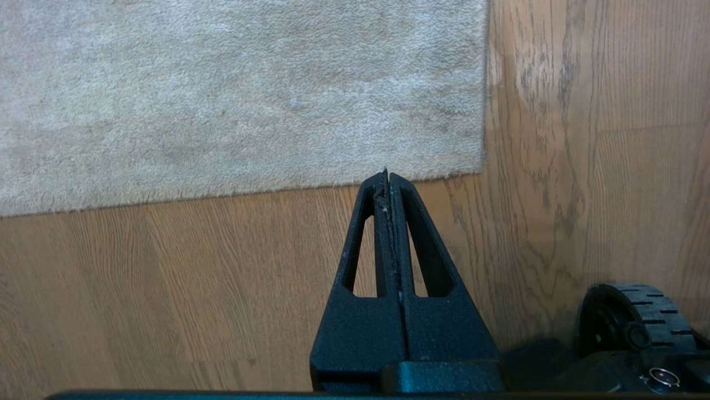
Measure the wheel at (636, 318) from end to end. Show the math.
Physical size ~ 13.5 cm
Edge pixels: (577, 321), (682, 316)
Apparent size = sqrt((682 - 577)**2 + (321 - 316)**2) = 105 px
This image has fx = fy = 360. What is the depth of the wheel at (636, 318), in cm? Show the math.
Distance from the camera = focal length * physical size / apparent size = 360 * 13.5 / 105 = 46.3 cm
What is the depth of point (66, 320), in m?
0.617
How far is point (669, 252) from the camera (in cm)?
51.4
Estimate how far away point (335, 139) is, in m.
0.479
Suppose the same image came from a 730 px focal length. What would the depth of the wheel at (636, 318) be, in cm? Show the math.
Distance from the camera = focal length * physical size / apparent size = 730 * 13.5 / 105 = 93.9 cm
